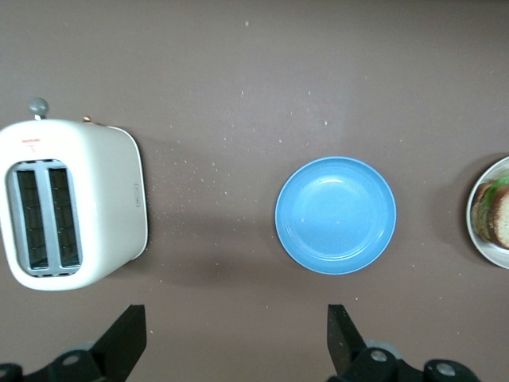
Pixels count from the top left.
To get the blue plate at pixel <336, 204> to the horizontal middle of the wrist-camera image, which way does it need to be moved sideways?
left
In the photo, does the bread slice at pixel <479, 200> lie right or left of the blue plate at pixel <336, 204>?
right
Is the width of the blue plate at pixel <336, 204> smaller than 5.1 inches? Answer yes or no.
no
